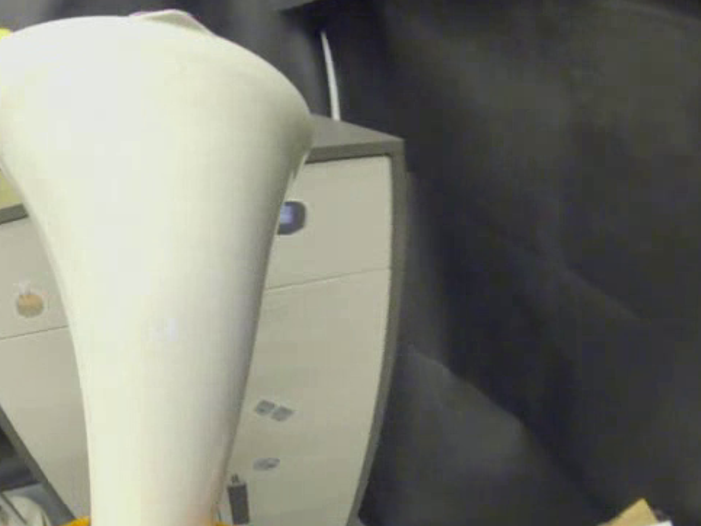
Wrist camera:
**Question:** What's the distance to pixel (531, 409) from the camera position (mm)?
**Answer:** around 670 millimeters

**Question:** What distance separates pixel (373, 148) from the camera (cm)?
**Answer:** around 45.8 centimeters

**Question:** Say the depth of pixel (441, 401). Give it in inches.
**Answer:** around 35.4 inches

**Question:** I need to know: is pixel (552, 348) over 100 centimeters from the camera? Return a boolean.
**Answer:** false

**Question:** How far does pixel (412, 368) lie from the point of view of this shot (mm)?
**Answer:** around 980 millimeters

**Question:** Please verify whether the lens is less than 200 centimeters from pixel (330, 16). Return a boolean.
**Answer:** true

